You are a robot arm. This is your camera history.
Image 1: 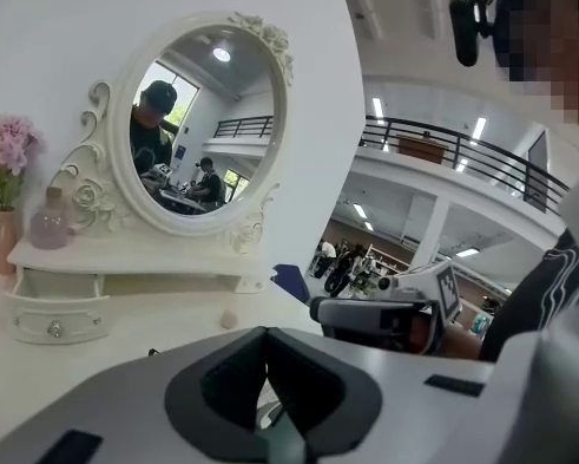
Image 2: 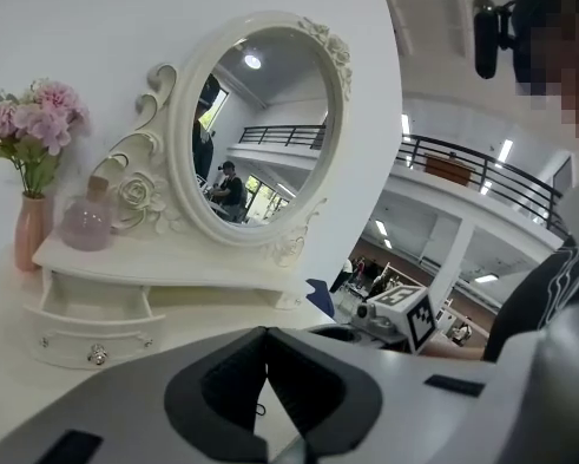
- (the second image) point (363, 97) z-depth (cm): 62.5
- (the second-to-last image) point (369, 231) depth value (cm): 499.0
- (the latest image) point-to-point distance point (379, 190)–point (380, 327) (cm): 122.0
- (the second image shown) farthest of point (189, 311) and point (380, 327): point (189, 311)
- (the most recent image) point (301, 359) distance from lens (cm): 7.3
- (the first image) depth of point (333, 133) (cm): 91.6
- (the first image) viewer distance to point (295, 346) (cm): 8.0
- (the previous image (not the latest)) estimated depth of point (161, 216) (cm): 37.3
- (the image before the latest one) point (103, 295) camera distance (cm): 23.9
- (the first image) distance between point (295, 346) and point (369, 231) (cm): 541.5
